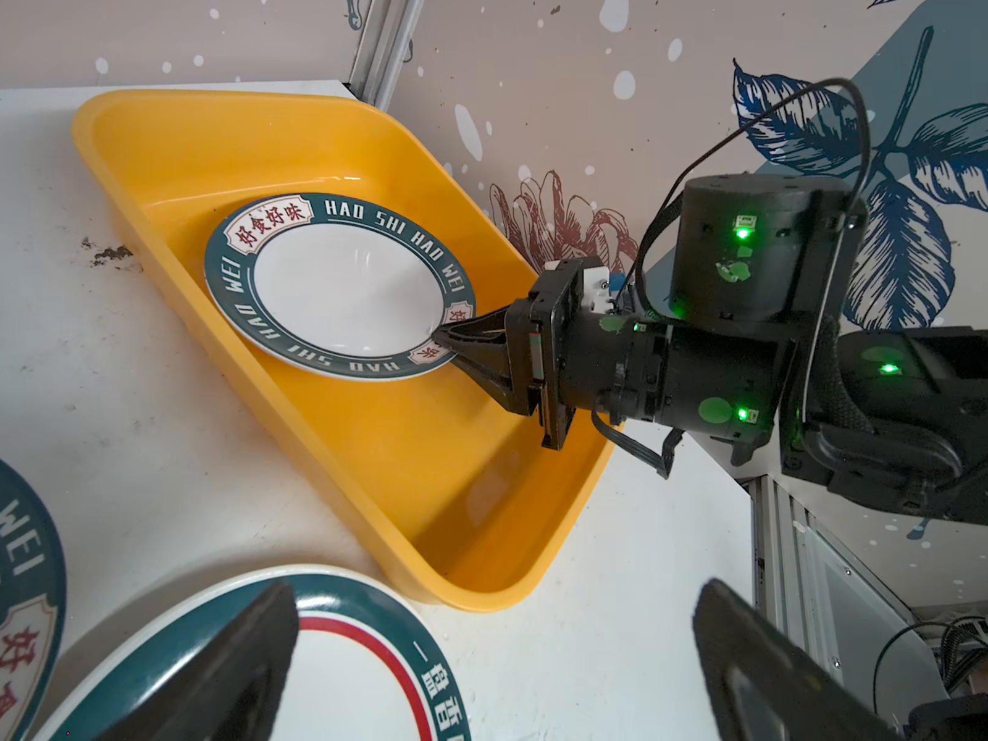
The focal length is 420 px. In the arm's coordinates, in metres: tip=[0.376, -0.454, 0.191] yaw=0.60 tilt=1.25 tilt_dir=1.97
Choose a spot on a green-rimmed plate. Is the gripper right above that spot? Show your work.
Green-rimmed plate: at (346, 295)
Spot straight below the gripper: (317, 688)
Gap right in the image ≈ -0.044 m, after correcting for the viewing angle (in raw pixels, the point is right of the landing spot)
Gap up in the image ≈ 0.225 m
Image right, in the arm's axes = (cos(yaw), sin(yaw)) = (cos(0.60), sin(0.60)) = (0.825, 0.565)
Image up, in the arm's axes = (-sin(yaw), cos(yaw)) = (-0.565, 0.825)
Move = gap right · image right + gap up · image up = -0.044 · (0.825, 0.565) + 0.225 · (-0.565, 0.825) = (-0.163, 0.161) m
Target = tip + move = (0.376, -0.454) + (-0.163, 0.161) = (0.213, -0.293) m
Distance to move = √((-0.163)² + 0.161²) = 0.229 m
Lined up (within 0.02 m)? 0.229 ≥ 0.02, so no
